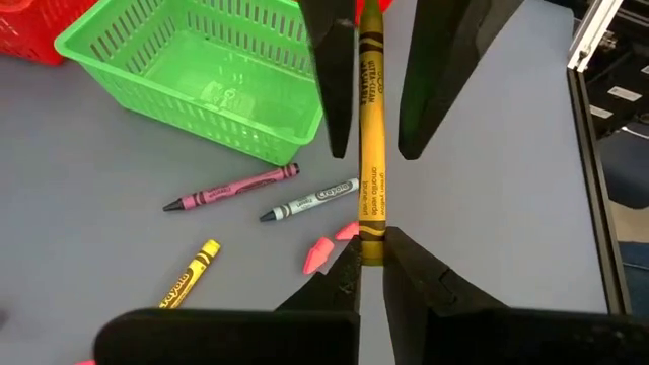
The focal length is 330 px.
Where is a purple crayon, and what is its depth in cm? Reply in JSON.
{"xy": [210, 196], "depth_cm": 21.2}
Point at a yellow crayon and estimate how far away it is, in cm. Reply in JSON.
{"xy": [201, 262], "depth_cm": 19.3}
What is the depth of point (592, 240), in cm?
27.3
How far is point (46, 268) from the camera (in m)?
0.182
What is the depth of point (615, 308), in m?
0.247
